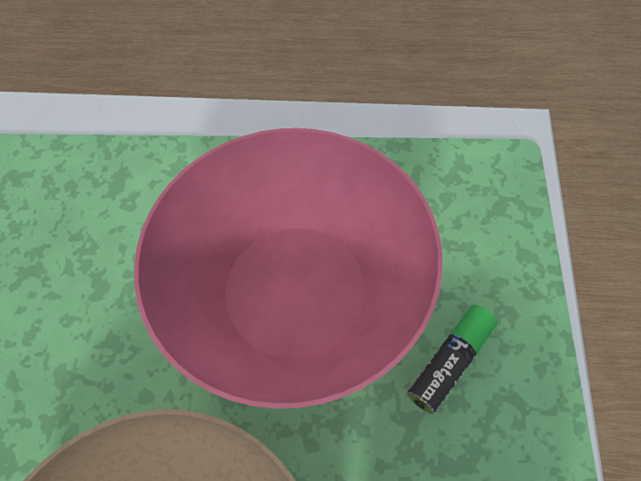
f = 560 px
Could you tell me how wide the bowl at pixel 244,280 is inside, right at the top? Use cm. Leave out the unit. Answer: 15.6
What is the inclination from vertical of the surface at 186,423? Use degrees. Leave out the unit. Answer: 17
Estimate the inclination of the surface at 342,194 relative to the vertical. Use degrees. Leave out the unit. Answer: 38
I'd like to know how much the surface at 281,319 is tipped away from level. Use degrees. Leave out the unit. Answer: 0
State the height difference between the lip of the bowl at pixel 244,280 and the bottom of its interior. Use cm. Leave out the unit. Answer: 5.4
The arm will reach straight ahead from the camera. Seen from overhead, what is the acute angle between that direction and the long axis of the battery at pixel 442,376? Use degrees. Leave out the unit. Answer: 43
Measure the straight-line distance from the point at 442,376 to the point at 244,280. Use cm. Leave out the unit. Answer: 12.9
